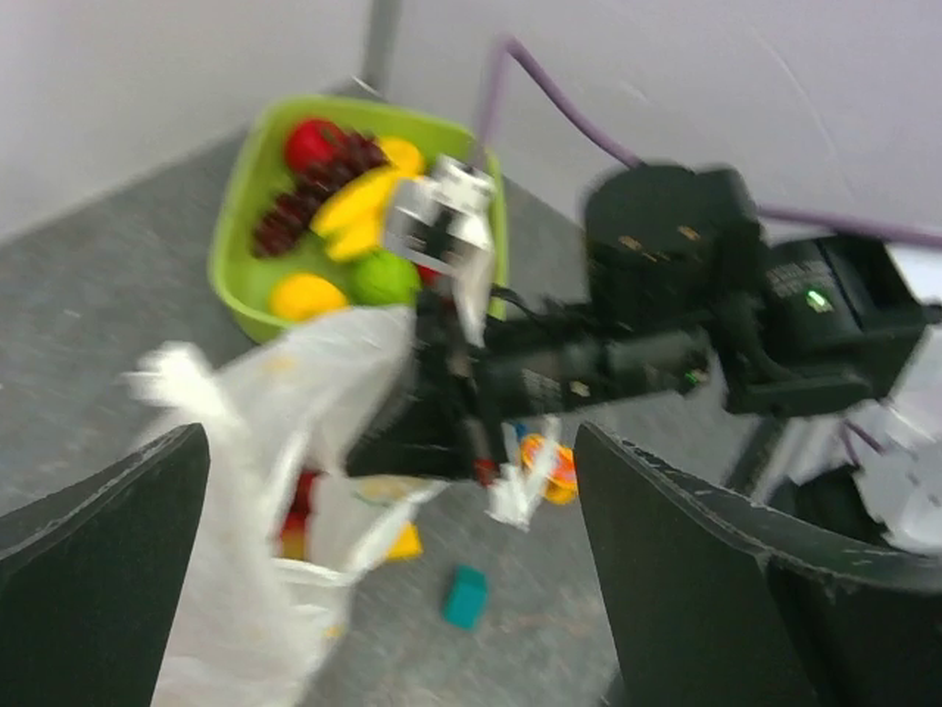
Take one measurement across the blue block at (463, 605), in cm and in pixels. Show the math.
Actual size ~ 4.6 cm
Edges: (457, 626), (476, 570)
Apparent size = sqrt((476 - 457)**2 + (626 - 570)**2) = 59 px
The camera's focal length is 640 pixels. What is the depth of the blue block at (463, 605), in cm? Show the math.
Depth = focal length * actual size / apparent size = 640 * 4.6 / 59 = 49.9 cm
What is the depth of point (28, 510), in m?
0.09
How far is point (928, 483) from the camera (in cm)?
43.0
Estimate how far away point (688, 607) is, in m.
0.09
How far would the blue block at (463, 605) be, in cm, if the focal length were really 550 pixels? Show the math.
Depth = focal length * actual size / apparent size = 550 * 4.6 / 59 = 42.9 cm
